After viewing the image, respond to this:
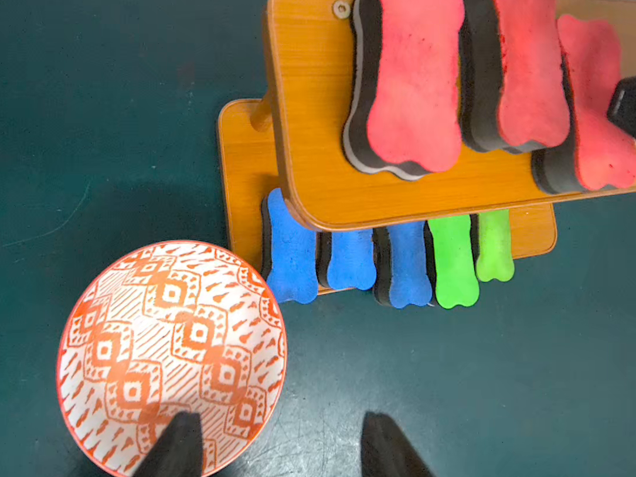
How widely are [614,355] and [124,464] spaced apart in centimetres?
43.0

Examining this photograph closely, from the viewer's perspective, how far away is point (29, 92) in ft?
0.74

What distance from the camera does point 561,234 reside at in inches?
15.39

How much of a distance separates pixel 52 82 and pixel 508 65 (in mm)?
255

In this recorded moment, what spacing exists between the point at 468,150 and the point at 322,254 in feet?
0.41

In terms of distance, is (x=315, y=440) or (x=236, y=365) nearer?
(x=236, y=365)

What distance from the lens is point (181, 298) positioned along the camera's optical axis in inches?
9.52

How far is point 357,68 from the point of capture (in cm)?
14.6

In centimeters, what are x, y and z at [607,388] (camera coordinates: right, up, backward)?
(26.5, -12.8, -39.9)

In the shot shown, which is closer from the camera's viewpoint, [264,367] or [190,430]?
[190,430]

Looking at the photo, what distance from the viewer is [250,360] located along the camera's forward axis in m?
0.24

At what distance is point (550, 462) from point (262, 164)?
34.1 cm

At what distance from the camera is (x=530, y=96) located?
0.507 feet

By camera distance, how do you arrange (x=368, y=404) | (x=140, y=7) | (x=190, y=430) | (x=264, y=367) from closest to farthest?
(x=190, y=430) → (x=264, y=367) → (x=140, y=7) → (x=368, y=404)

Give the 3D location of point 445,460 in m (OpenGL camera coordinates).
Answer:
(0.097, -0.161, -0.328)

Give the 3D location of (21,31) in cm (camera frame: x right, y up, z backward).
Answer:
(-18.8, 12.3, -22.6)

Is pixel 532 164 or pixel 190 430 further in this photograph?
pixel 532 164

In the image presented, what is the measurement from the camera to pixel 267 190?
0.903ft

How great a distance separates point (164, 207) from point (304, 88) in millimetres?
153

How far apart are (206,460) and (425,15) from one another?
22.0cm

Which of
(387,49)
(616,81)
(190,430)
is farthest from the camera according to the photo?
(616,81)

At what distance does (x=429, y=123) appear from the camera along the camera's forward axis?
0.459 ft

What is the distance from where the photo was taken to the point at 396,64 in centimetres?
13.6
